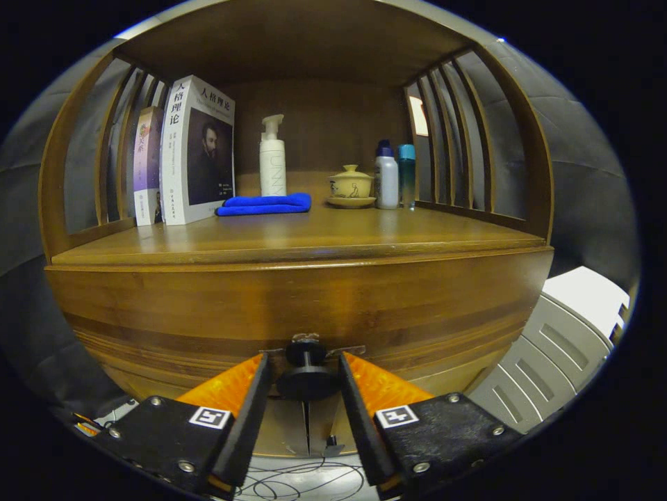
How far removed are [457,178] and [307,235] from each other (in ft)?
1.058

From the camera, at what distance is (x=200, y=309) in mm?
122

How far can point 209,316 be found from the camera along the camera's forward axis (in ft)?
0.409

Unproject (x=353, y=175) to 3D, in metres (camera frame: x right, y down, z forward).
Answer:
(0.035, -0.137, 0.347)

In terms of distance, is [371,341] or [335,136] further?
[335,136]

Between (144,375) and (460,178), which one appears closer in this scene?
(144,375)

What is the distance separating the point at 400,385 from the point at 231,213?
30.9 cm

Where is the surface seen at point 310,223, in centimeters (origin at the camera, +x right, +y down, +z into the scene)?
(-2.3, -3.0, 22.3)

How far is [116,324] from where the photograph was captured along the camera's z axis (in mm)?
112

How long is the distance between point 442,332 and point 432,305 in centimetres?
3.8

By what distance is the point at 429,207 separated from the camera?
430 millimetres

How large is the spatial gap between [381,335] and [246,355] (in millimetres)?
98

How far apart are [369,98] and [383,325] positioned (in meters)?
0.543

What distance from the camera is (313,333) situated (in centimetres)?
14.0

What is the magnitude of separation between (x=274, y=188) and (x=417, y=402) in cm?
36.4

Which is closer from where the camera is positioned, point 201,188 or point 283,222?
point 283,222

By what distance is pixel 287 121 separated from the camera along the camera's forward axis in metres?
0.410

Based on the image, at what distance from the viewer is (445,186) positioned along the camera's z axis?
38.3 centimetres

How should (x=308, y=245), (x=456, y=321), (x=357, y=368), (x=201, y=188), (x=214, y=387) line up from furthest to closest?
(x=201, y=188) → (x=456, y=321) → (x=308, y=245) → (x=357, y=368) → (x=214, y=387)

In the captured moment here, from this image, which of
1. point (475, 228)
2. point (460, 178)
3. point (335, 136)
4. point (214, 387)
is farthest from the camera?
point (335, 136)

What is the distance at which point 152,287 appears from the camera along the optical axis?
11.3cm

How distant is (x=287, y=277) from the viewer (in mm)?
127

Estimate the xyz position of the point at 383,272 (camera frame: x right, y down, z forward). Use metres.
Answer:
(0.031, 0.015, 0.137)
